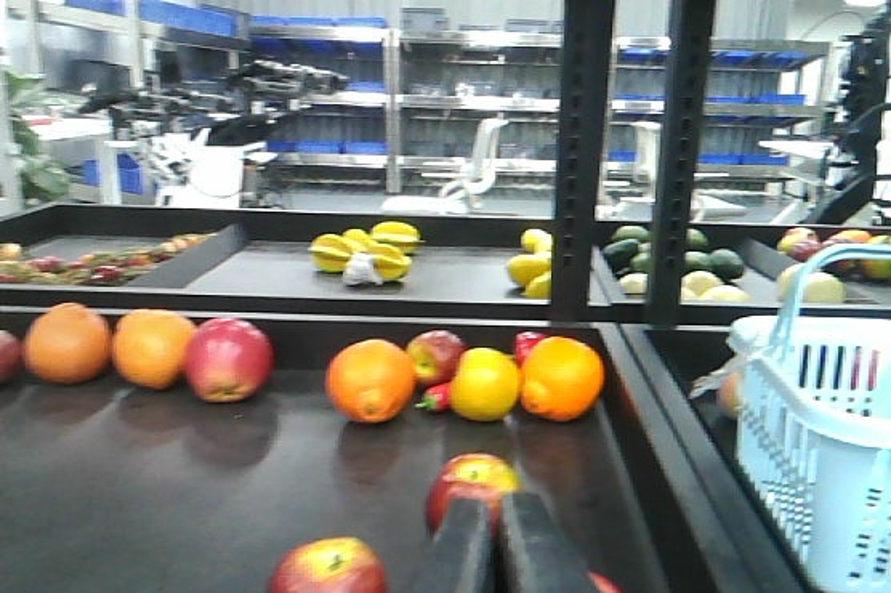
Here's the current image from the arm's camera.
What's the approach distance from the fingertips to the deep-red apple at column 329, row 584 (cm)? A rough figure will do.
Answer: 29 centimeters.
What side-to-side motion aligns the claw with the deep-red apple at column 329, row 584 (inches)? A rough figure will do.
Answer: Left: 4 inches.
